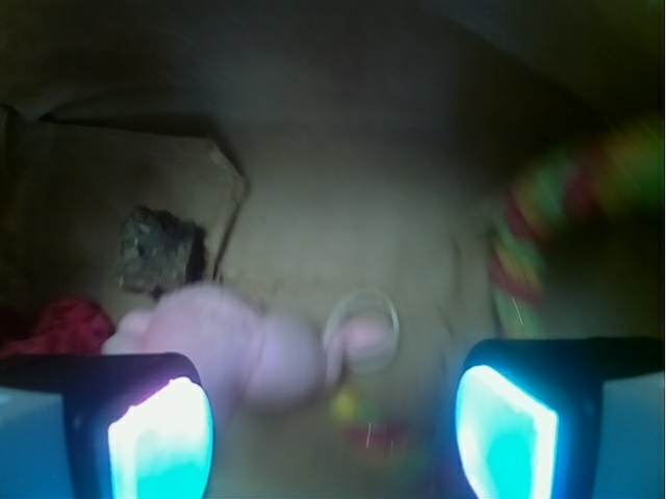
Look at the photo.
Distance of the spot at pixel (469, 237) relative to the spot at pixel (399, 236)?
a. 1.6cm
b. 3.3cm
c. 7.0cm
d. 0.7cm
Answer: b.
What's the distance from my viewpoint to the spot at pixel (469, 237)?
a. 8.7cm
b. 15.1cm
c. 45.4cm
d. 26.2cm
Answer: b.
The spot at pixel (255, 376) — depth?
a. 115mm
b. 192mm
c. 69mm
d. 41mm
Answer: a.
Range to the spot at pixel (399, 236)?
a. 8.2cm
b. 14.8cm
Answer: b.
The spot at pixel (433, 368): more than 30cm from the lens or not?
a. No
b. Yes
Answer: a.
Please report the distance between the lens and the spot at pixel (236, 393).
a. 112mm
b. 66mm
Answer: a.
